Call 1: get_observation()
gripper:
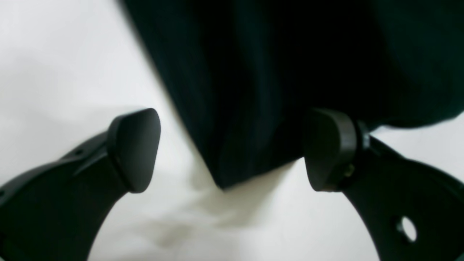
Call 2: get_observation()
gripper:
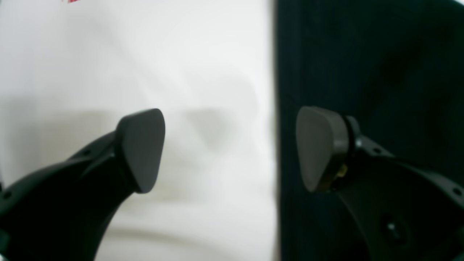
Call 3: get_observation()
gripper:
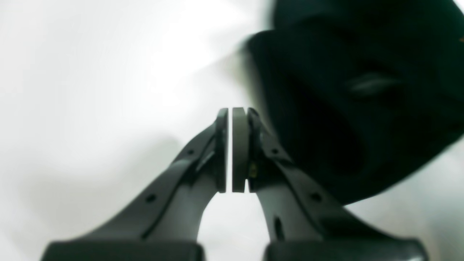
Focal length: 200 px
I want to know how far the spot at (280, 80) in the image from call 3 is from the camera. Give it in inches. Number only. 8.0
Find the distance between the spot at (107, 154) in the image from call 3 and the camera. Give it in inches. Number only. 7.3
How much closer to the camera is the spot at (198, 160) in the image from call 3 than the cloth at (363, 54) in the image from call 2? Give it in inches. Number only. 3.6
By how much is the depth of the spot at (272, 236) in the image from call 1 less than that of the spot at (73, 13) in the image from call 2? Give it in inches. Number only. 2.4
